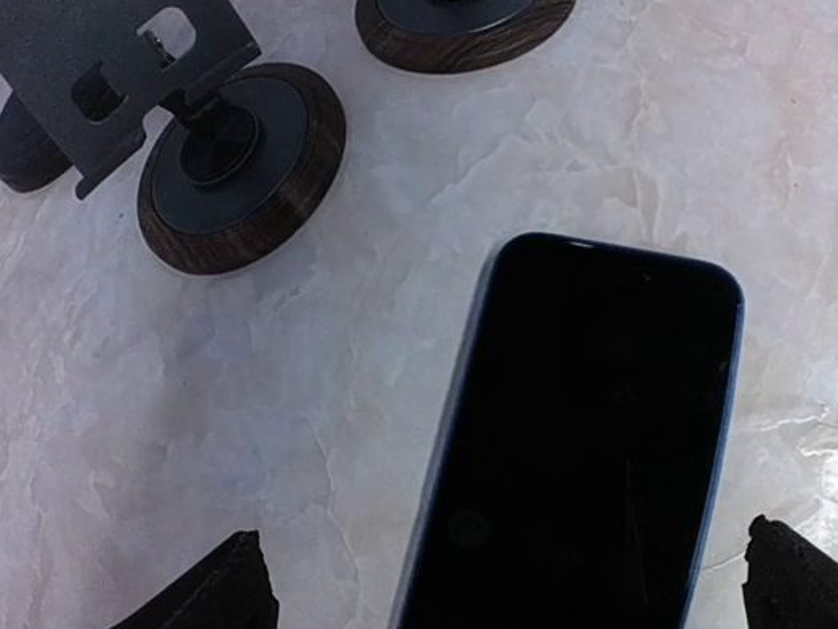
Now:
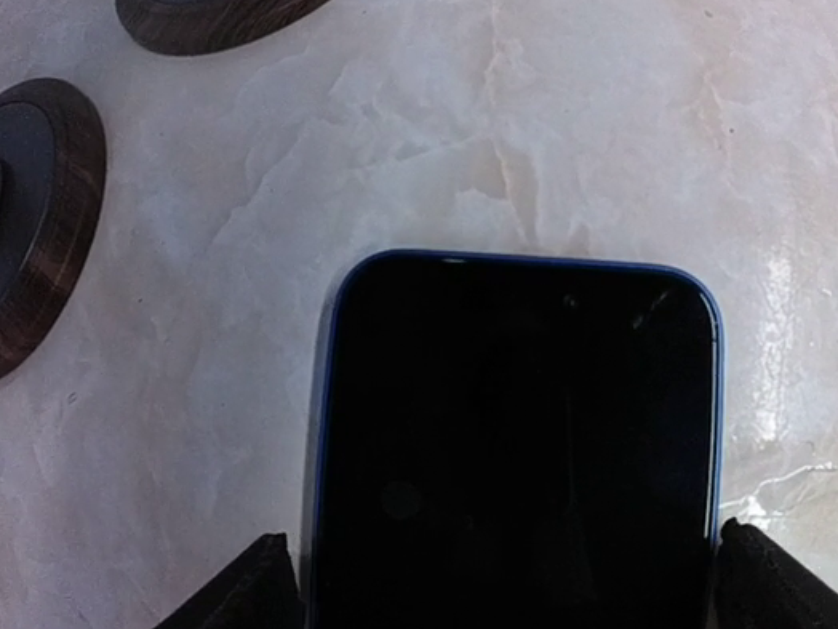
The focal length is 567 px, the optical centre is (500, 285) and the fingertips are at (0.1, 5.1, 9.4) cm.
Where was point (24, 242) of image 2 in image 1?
[276, 176]
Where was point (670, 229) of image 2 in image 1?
[742, 244]
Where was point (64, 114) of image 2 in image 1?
[315, 94]
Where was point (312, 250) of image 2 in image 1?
[501, 219]
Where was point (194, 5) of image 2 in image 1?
[426, 37]
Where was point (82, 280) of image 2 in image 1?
[317, 212]
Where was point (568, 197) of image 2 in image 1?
[677, 213]
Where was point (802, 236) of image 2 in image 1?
[835, 263]
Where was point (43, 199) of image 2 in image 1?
[295, 150]
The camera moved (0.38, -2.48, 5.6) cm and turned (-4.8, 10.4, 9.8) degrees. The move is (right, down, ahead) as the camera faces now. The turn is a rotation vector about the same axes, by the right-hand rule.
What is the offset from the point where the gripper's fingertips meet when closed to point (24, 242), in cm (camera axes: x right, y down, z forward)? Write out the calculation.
Same point in image 1: (276, 176)
Lens distortion: too large to triangulate
Depth ~ 10.7 cm
Right of the camera ~ -12.0 cm
Down from the camera ~ -1.1 cm
Offset = (right, down, depth) - fingertips = (-12.0, -1.1, 10.7) - (0.1, 5.1, 9.4) = (-12.1, -6.2, 1.3) cm
Would closing now pinch that exact spot? no
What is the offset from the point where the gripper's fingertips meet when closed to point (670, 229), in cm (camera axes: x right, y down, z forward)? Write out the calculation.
Same point in image 1: (742, 244)
Lens distortion: too large to triangulate
Depth ~ 11.4 cm
Right of the camera = (x - centre x) * depth / focal length = (670 - 500) * 11.4 / 567 = 3.4 cm
Down from the camera = (y - centre y) * depth / focal length = (229 - 285) * 11.4 / 567 = -1.1 cm
Offset = (right, down, depth) - fingertips = (3.4, -1.1, 11.4) - (0.1, 5.1, 9.4) = (3.3, -6.2, 2.0) cm
Would closing now pinch that exact spot? no
